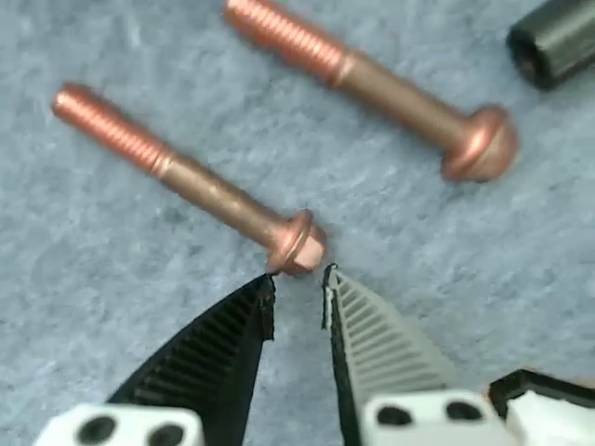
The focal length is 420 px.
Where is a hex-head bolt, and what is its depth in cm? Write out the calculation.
Position in the image: (294, 241)
Opposite edges: (74, 83), (319, 264)
Size in the image = sqrt((319 - 74)**2 + (264 - 83)**2) = 305 px
Actual size ~ 7.7 cm
Depth = focal length * actual size / size in the image = 420 * 7.7 / 305 = 10.6 cm
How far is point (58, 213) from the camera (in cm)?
11.9
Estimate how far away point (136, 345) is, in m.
0.144
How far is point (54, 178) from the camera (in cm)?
11.4
